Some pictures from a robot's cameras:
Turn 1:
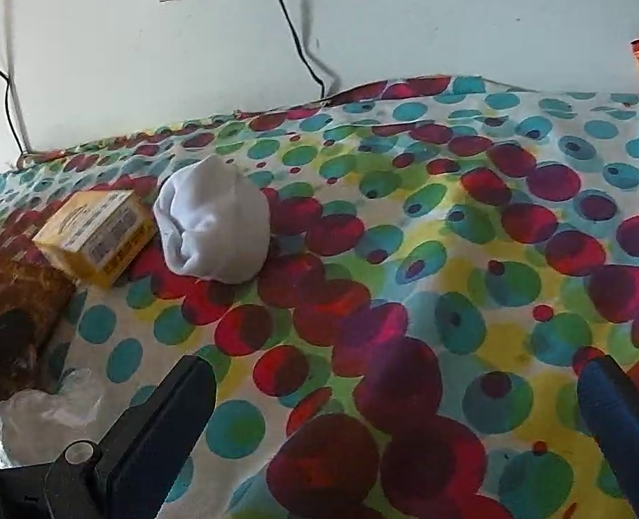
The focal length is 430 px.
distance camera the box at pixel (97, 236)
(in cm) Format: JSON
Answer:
{"answer_cm": 21.7}
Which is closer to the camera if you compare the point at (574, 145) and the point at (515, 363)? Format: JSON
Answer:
{"answer": "point at (515, 363)"}
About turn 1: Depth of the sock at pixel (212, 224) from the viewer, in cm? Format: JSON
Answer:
{"answer_cm": 18.9}
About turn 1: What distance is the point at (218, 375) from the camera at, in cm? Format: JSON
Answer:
{"answer_cm": 17.5}
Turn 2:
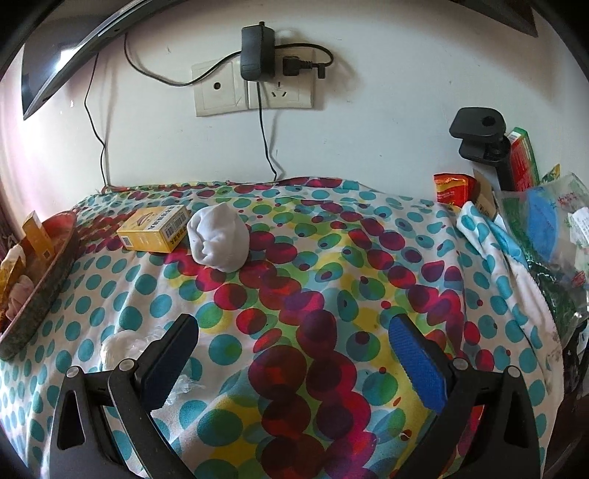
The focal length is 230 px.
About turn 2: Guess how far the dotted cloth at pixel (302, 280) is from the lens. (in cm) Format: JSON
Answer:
{"answer_cm": 19.2}
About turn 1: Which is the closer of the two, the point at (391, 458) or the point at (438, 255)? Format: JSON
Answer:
{"answer": "point at (391, 458)"}
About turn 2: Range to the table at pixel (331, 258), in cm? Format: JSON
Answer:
{"answer_cm": 19.7}
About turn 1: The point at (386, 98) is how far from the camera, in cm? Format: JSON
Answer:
{"answer_cm": 30.6}
